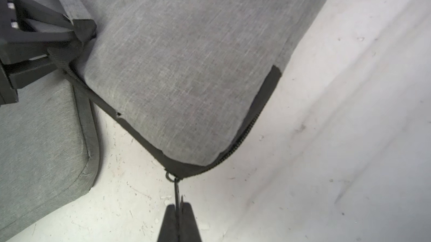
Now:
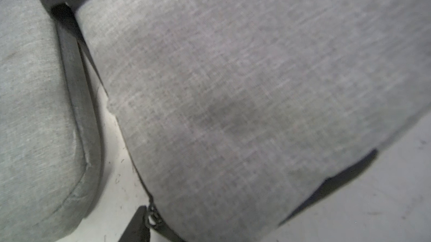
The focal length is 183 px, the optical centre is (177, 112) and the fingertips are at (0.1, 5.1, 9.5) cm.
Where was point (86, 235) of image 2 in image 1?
[95, 196]
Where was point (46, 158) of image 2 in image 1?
[69, 155]
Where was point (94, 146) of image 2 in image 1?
[94, 147]
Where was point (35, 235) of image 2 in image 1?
[67, 194]
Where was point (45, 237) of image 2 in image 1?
[72, 195]
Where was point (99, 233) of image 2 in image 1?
[100, 195]
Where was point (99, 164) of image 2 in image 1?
[96, 156]
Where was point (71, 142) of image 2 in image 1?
[80, 145]
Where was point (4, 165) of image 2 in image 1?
[50, 159]
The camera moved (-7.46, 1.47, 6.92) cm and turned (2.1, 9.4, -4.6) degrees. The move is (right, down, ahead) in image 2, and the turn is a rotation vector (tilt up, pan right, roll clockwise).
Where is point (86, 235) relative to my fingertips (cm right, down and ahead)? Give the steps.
Match in image 1: (95, 196)
Lens distortion: small
Corrected for the turn = (95, 196) rotated by (-2.1, -9.4, 4.6) degrees = (46, 204)
Disparity in x = 46 − 86 = -40 px
Pixels from centre = 46 − 177 = -131 px
Depth = (focal length × move right − pixels from centre × move ahead) / disparity = (183 × (-7.46) − (-131) × 6.92) / (-40) = (-1365.18 − (-906.52)) / (-40) = -458.66 / (-40) = 11.5 cm
Right of the camera ≈ -5.8 cm
Down from the camera ≈ 7.2 cm
Offset = (right, down, depth) − fingertips = (-5.8, 7.2, 11.5) − (0.1, 5.1, 9.5) = (-5.9, 2.1, 2.0) cm
Between the fingers? no
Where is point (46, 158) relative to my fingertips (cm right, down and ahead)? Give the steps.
Match in image 1: (69, 155)
Lens distortion: small
Corrected for the turn = (69, 155) rotated by (-2.1, -9.4, 4.6) degrees = (18, 157)
Disparity in x = 18 − 46 = -28 px
Pixels from centre = 18 − 177 = -159 px
Depth = (focal length × move right − pixels from centre × move ahead) / disparity = (183 × (-7.46) − (-159) × 6.92) / (-28) = (-1365.18 − (-1100.28)) / (-28) = -264.9 / (-28) = 9.5 cm
Right of the camera ≈ -6.9 cm
Down from the camera ≈ 2.3 cm
Offset = (right, down, depth) − fingertips = (-6.9, 2.3, 9.5) − (0.1, 5.1, 9.5) = (-7.0, -2.8, 0.0) cm
Between the fingers? no
